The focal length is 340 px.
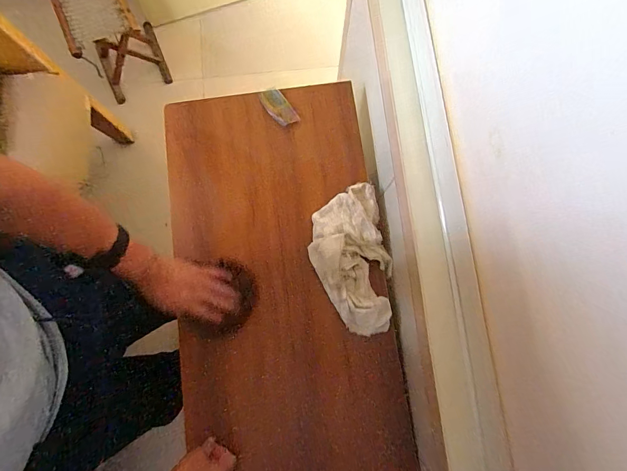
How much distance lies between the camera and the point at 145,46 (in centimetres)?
144.3

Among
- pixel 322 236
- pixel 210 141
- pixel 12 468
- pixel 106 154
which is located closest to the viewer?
pixel 12 468

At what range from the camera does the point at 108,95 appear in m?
1.375

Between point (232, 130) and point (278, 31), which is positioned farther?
point (278, 31)

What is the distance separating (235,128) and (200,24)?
3.703 feet

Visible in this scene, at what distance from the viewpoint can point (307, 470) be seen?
73.4cm

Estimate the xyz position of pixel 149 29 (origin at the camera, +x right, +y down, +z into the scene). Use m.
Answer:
(-0.704, -0.881, 1.462)

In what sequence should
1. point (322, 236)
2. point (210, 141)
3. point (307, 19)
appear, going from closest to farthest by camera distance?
point (322, 236) → point (210, 141) → point (307, 19)

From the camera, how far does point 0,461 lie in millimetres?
301

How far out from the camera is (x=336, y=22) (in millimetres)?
1494

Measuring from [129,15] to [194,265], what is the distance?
1065 millimetres

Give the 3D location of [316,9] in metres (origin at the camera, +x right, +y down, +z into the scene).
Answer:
(0.015, -1.014, 1.534)

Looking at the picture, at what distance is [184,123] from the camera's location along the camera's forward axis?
683 millimetres

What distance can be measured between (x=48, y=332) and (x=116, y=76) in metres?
1.274

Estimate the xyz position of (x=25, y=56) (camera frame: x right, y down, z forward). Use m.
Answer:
(-0.744, -0.462, 0.882)

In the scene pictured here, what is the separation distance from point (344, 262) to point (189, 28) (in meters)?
1.443

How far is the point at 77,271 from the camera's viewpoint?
50.4 cm

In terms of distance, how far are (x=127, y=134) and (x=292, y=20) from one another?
882 millimetres

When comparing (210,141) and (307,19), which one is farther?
(307,19)

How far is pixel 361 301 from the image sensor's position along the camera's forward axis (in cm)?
60.8

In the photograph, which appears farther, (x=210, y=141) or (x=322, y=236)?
(x=210, y=141)

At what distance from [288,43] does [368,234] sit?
1.255 m

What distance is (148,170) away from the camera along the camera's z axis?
158.8cm
